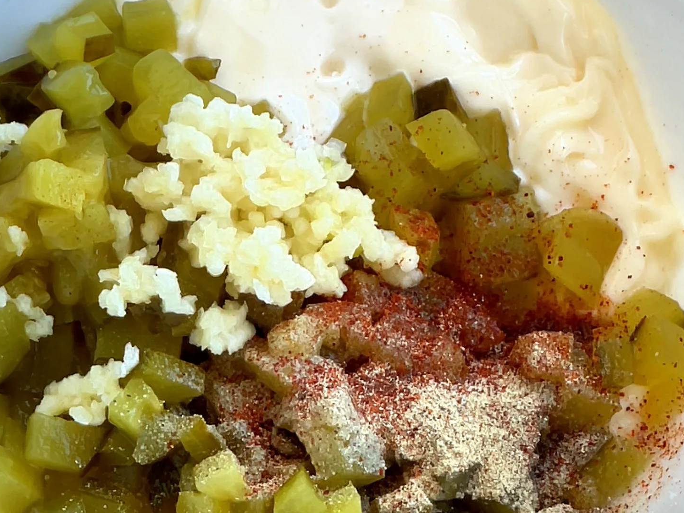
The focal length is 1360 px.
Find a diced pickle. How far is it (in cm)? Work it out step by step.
Location: (579, 249)
Edge pixels: (573, 207), (588, 302)
Size in pixels = √((588 - 573)² + (302 - 207)²) = 96 px
True size ≈ 1.4 cm
Distance from the camera = focal length · true size / size in pixels = 1360 · 1.4 / 96 = 19.8 cm
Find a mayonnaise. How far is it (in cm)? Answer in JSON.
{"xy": [430, 30], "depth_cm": 21.2}
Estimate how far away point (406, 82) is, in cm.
20.9
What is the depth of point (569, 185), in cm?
20.9
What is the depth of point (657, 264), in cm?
20.6
